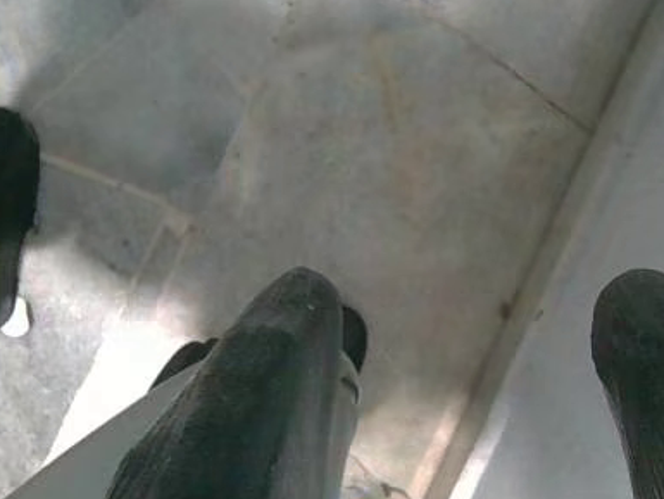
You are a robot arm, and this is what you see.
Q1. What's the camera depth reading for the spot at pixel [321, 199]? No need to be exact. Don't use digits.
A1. twenty-five inches

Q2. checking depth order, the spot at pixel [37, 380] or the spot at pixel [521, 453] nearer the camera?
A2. the spot at pixel [521, 453]

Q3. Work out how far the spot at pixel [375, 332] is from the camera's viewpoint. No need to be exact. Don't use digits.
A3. twenty-five inches

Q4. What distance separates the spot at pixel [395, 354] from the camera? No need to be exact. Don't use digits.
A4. twenty-five inches

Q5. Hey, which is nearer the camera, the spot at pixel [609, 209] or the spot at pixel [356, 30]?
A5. the spot at pixel [609, 209]

